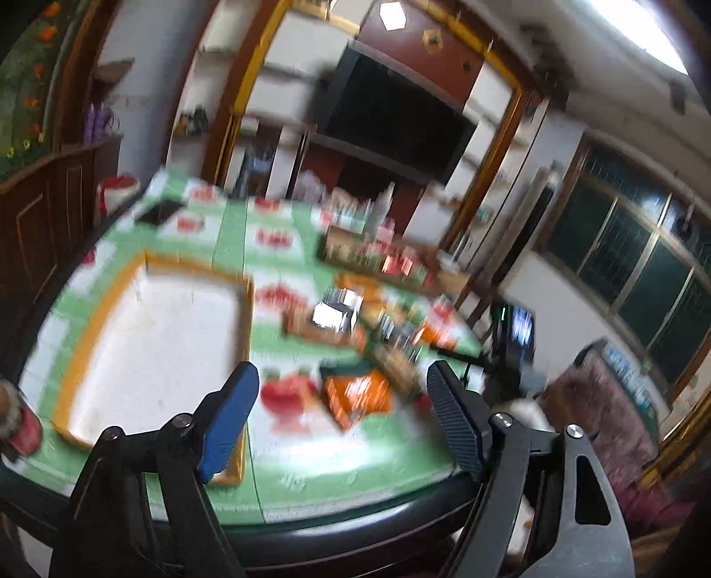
Give the depth of the surface at 453,415 relative to the camera.
Answer:
4 in
Give the depth of the surface at 256,519 relative to the camera.
Answer:
7 in
Give the depth of the surface at 519,346 relative to the camera.
Answer:
12 in
Give the depth of the surface at 225,122 relative to the camera.
Answer:
50 in
